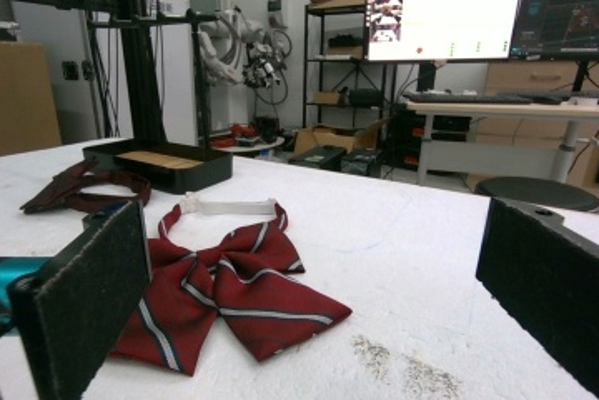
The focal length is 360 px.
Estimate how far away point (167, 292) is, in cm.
21.0
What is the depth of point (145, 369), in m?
0.170
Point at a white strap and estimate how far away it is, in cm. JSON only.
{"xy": [192, 204], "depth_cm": 35.2}
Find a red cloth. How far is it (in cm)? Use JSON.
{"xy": [227, 280], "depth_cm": 22.0}
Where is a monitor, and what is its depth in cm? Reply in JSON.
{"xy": [420, 30], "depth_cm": 155.2}
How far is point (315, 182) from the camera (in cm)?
44.3
